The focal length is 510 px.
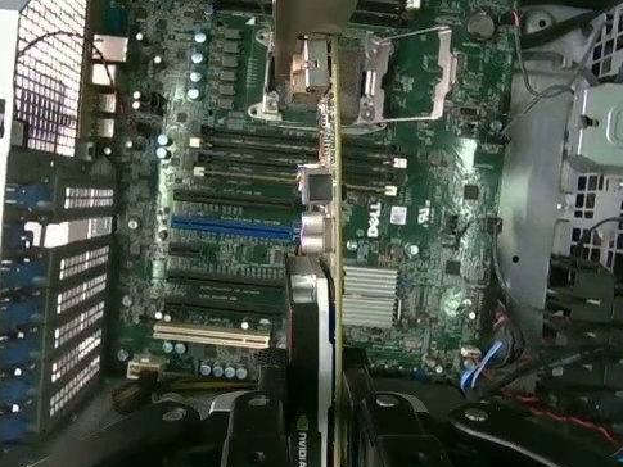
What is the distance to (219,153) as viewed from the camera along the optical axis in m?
0.373

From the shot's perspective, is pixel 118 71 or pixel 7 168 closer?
pixel 7 168

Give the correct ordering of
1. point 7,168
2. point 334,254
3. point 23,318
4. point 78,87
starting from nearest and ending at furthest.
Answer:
point 334,254 → point 7,168 → point 23,318 → point 78,87

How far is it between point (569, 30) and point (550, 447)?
398mm

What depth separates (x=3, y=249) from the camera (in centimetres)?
22.7

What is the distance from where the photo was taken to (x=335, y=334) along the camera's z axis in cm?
14.0

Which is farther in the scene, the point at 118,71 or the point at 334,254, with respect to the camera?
the point at 118,71

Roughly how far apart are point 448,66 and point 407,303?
17.6cm

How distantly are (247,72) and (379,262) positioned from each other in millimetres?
175

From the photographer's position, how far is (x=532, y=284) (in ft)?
1.357

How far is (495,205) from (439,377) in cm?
13.9

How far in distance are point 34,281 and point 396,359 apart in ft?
0.857

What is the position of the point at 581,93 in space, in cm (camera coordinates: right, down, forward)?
(16.4, -8.6, 31.1)

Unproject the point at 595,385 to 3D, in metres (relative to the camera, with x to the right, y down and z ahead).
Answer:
(0.177, 0.095, 0.328)

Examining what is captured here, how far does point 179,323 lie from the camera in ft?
1.246

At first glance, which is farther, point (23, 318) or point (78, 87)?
point (78, 87)

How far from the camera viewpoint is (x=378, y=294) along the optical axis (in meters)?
0.385

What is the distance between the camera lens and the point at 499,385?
0.313 m

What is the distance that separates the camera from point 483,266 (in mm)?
395

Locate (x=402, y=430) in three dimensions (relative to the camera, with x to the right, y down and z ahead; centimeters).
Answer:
(1.7, 3.7, 9.8)

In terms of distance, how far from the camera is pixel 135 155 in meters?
0.372

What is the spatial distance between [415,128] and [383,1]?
0.098m

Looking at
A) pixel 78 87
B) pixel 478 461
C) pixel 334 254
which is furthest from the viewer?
pixel 78 87
